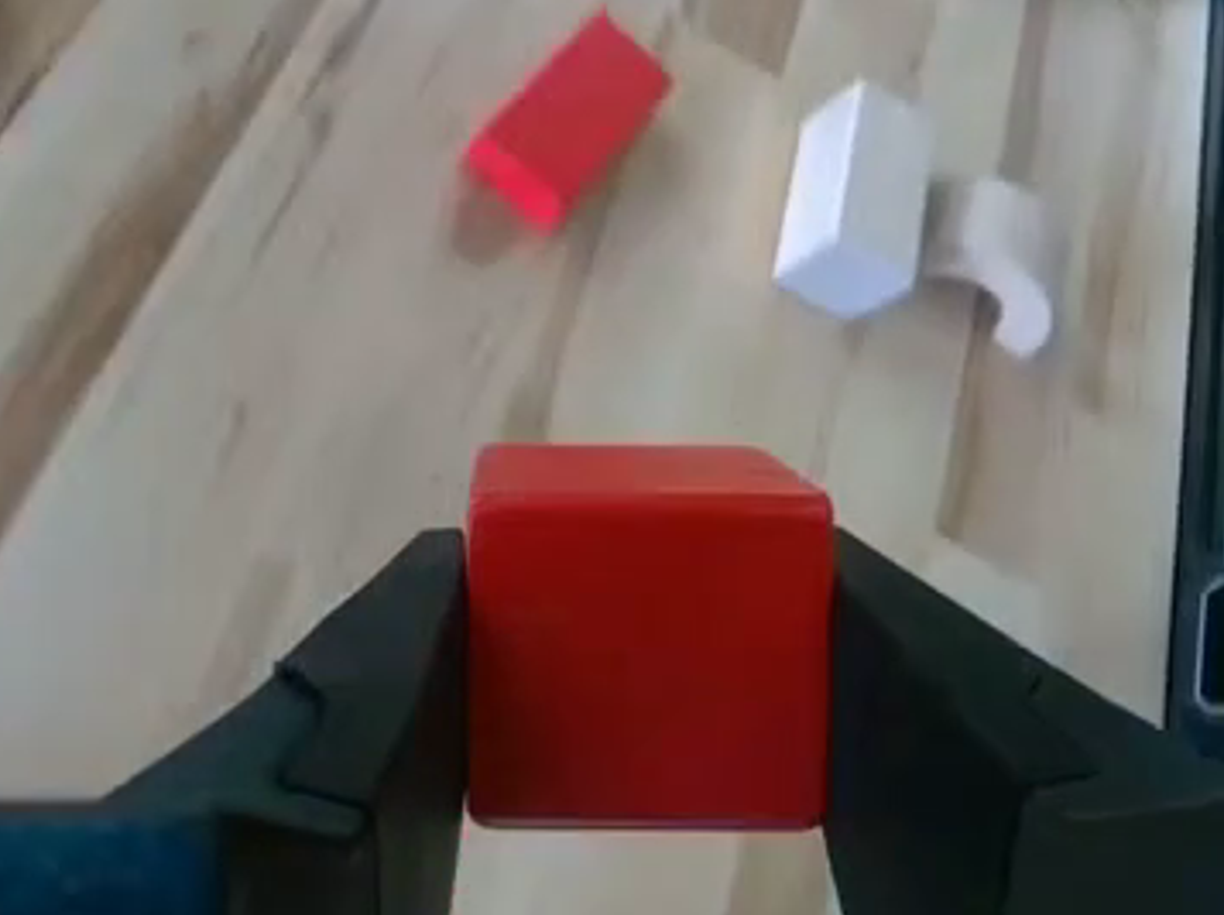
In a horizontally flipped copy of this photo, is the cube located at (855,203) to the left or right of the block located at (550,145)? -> left
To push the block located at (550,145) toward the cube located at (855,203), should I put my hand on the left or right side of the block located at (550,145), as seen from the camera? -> left
